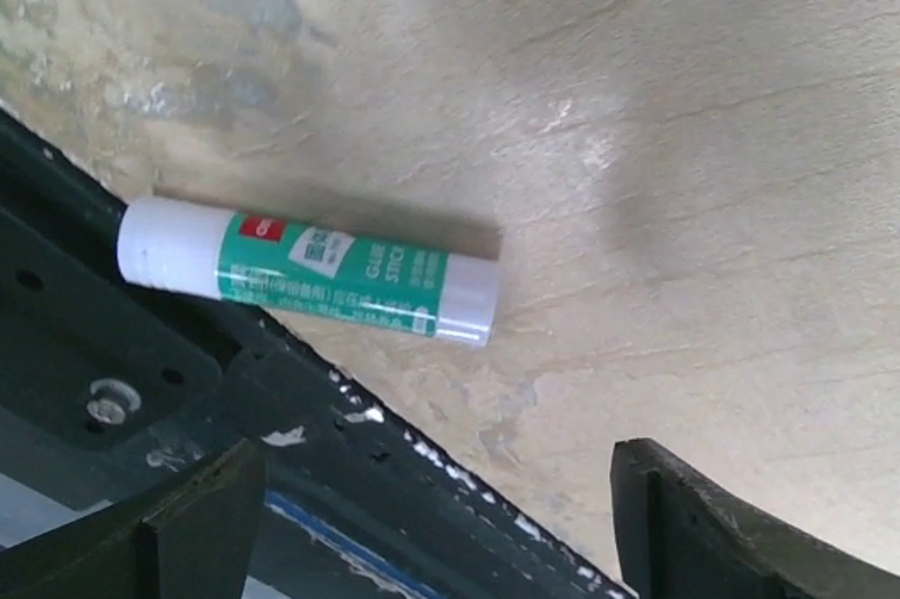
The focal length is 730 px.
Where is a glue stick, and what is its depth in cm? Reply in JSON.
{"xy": [216, 253], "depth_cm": 15.3}
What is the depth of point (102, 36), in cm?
13.8
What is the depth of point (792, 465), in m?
0.213
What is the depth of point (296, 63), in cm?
13.9
